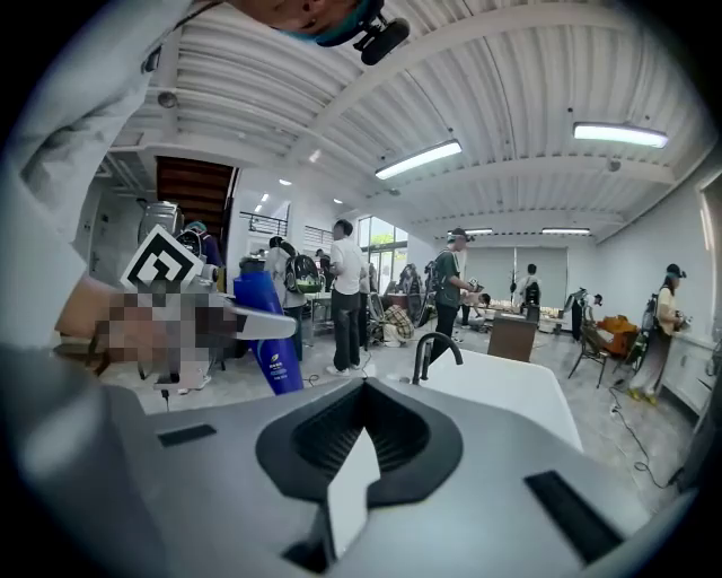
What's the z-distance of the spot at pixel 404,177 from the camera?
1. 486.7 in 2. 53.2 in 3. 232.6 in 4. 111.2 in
4
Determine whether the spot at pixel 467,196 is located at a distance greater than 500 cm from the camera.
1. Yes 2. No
2
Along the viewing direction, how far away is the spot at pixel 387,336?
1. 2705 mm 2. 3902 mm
1
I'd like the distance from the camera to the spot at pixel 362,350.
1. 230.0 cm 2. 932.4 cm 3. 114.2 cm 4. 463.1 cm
1
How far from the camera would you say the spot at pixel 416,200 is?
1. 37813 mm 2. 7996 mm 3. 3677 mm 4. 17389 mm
3
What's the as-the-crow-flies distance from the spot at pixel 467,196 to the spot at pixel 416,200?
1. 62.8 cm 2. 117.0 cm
2
